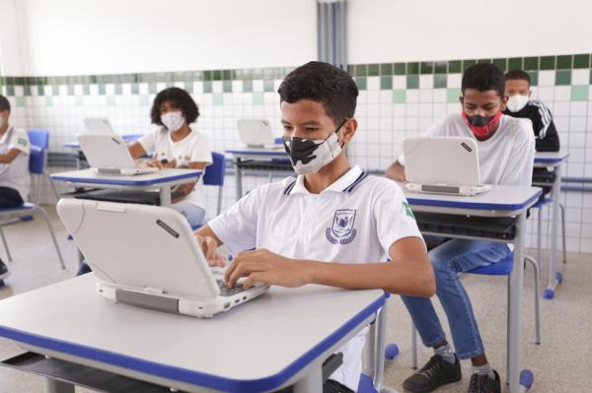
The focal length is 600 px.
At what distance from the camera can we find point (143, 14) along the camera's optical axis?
20.3 feet

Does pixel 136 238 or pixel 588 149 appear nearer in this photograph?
pixel 136 238

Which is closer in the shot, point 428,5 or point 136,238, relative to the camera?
point 136,238

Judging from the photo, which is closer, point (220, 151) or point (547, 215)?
point (547, 215)

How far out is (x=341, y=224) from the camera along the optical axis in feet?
4.93

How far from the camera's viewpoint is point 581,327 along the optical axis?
10.2ft

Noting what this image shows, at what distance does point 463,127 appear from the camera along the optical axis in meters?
2.86

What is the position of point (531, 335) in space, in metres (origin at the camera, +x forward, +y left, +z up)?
(3.00, -1.18, -0.70)

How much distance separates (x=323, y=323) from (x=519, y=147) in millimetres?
1913

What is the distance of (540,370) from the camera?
263 centimetres

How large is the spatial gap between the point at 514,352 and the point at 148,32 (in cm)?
510

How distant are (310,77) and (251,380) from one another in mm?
863

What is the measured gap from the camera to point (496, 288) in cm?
377

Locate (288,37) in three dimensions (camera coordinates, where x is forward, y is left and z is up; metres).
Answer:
(5.50, 0.07, 1.46)

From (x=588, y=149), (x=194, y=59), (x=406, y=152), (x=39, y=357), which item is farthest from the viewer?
(x=194, y=59)

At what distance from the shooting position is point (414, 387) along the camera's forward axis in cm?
245

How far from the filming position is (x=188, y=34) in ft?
19.6

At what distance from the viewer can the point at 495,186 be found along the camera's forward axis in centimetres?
262

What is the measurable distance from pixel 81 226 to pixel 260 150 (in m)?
3.67

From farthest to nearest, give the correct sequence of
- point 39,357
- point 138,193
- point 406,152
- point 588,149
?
1. point 588,149
2. point 138,193
3. point 406,152
4. point 39,357

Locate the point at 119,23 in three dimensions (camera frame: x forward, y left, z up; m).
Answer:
(6.36, 1.88, 1.85)

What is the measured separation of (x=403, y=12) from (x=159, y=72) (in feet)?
8.69

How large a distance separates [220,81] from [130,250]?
16.3 feet
